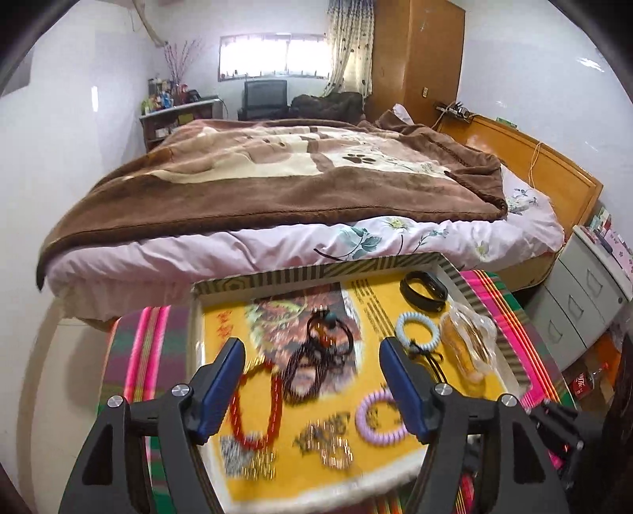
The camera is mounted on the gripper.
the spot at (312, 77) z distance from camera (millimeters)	1868
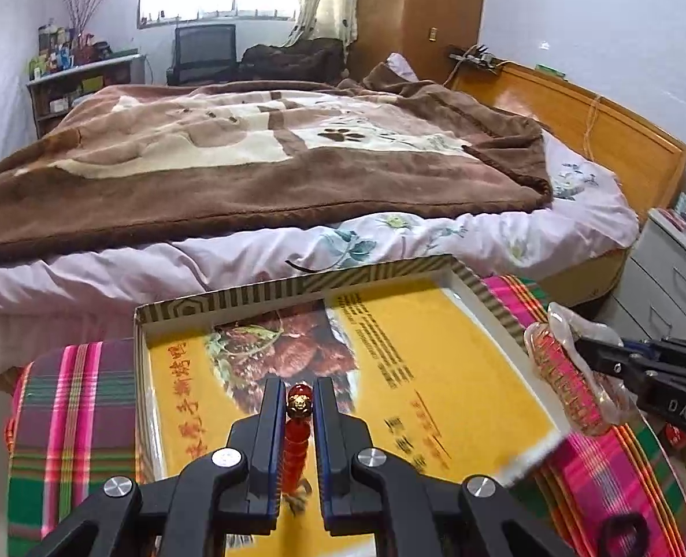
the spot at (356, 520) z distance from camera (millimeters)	61
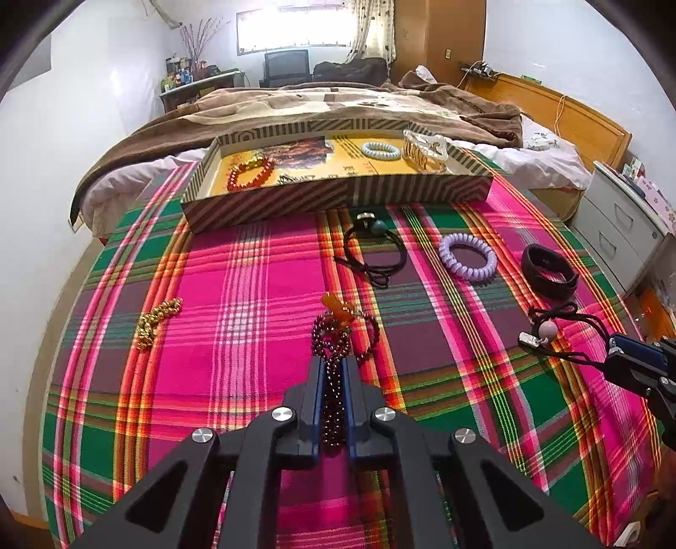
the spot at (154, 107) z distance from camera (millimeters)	1362
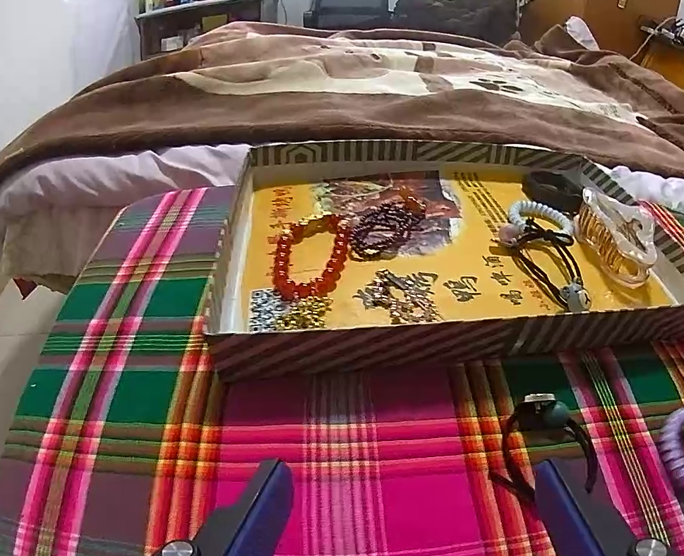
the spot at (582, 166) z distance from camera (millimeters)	386
